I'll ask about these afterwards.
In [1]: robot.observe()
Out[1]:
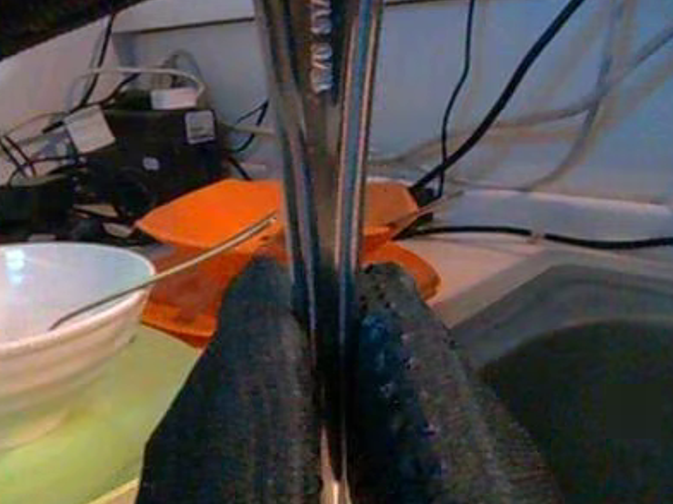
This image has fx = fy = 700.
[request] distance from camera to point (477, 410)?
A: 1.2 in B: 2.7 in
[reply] B: 2.7 in
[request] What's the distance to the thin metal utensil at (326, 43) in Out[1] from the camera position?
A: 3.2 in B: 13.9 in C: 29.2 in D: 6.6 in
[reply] A: 3.2 in
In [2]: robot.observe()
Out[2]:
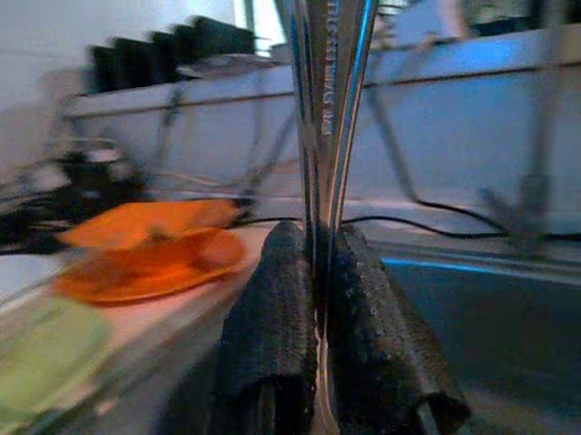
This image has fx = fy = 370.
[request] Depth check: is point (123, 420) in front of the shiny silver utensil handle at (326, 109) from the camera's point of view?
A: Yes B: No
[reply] B: No
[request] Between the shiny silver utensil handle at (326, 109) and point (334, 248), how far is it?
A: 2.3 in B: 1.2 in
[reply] B: 1.2 in
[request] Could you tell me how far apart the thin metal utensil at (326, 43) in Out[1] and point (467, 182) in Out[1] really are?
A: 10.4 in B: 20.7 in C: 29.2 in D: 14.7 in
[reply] B: 20.7 in
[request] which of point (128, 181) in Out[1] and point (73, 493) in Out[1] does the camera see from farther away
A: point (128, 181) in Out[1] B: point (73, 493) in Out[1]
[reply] A: point (128, 181) in Out[1]
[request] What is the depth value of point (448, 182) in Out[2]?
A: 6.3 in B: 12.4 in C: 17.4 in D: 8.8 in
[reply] C: 17.4 in
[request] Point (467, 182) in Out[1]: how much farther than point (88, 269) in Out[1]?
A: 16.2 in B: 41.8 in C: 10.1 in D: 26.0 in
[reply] C: 10.1 in
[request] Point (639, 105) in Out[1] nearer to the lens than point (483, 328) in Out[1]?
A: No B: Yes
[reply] A: No
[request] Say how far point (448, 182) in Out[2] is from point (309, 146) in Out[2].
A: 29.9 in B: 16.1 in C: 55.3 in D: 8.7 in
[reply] B: 16.1 in
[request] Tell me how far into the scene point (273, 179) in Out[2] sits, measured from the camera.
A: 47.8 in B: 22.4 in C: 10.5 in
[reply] B: 22.4 in
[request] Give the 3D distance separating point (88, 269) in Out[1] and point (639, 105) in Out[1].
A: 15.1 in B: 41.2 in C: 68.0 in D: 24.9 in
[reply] A: 15.1 in
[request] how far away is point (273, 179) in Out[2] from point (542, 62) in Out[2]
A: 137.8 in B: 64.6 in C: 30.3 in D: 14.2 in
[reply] D: 14.2 in
